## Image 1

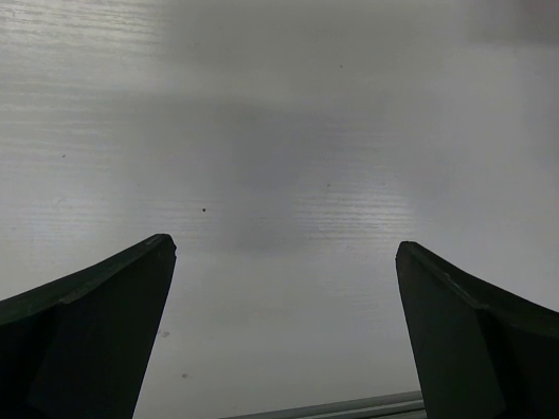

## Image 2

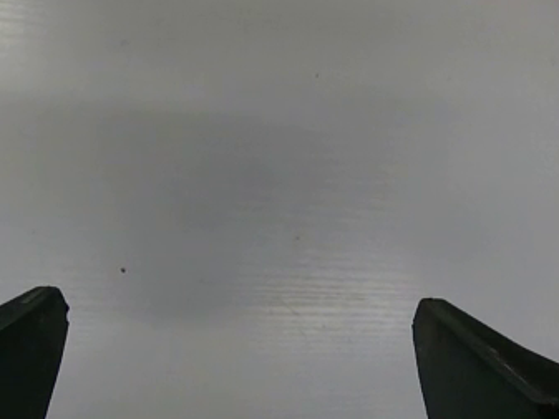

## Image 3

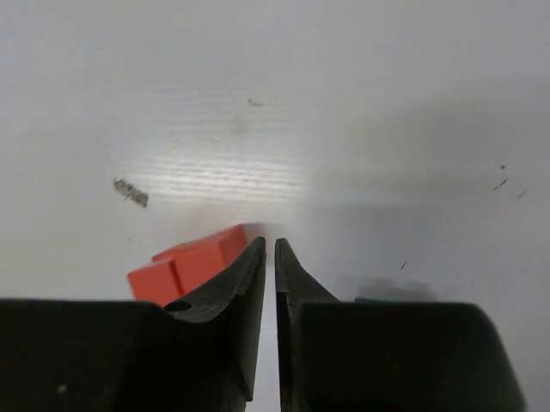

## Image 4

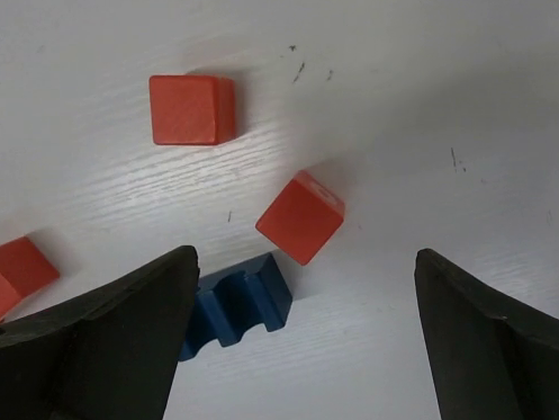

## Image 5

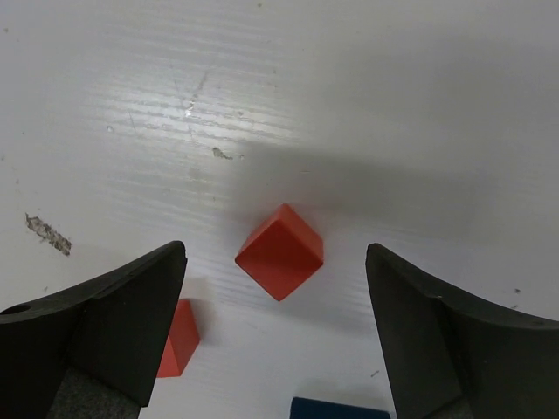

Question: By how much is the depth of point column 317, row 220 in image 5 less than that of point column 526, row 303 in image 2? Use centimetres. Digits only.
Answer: 16.4

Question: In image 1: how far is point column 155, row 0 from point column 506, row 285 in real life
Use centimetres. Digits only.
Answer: 31.6

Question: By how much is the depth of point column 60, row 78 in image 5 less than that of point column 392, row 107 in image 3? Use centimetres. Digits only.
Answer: 5.0

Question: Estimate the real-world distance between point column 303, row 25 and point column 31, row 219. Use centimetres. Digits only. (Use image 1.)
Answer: 17.8

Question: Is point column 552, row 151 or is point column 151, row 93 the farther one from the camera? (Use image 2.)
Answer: point column 552, row 151

